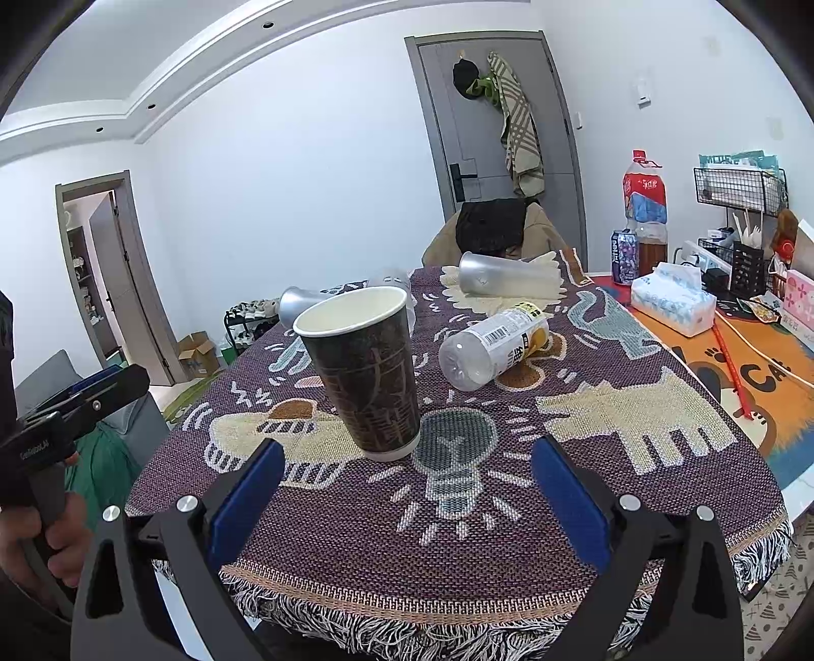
Which object has the greater depth, the large bottle located at <482, 352> or the frosted cup located at <482, 276>? Use a full sentence.
Answer: Comparing the frosted cup located at <482, 276> and the large bottle located at <482, 352>, the more distant object is the frosted cup.
Looking at this photo, what's the depth of the tissue pack located at <671, 295>? Use a full sentence.
Answer: The z-distance from the camera to the tissue pack located at <671, 295> is 34.4 cm.
Planning a pinch grasp on the large bottle located at <482, 352>: how wide is it? Use a full sentence.
Answer: The estimated width of the large bottle located at <482, 352> is 5.9 cm.
